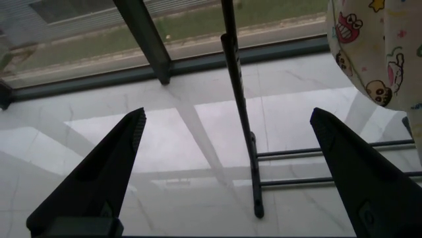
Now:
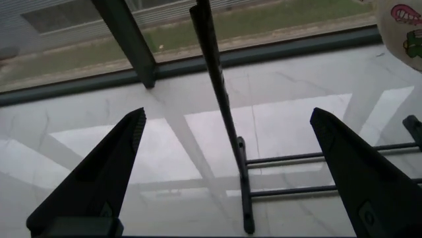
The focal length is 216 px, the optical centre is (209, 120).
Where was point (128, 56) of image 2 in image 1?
[145, 53]
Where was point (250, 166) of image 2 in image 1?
[260, 159]
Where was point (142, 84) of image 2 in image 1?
[158, 80]
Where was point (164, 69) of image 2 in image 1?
[179, 66]
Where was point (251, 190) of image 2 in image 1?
[261, 180]
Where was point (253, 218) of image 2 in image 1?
[263, 204]
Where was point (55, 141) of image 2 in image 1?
[78, 133]
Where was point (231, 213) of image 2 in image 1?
[243, 200]
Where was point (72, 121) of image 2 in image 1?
[94, 115]
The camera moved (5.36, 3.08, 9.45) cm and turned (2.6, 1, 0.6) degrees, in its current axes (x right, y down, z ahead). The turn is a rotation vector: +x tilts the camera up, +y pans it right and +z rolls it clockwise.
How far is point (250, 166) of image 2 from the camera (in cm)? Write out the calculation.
In image 1: (260, 159)
Lens distortion: small
With the camera's turn undone = (260, 159) rotated by (-2.6, -1, -0.6) degrees = (257, 169)
Disparity in x = 257 - 250 = 7 px, too small to triangulate
Depth by eye ≈ 95.8 cm
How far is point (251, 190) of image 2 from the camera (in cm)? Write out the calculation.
In image 1: (261, 180)
Lens distortion: small
With the camera's turn undone = (261, 180) rotated by (-2.6, -1, -0.6) degrees = (258, 190)
Disparity in x = 258 - 251 = 7 px, too small to triangulate
Depth by eye ≈ 89.7 cm
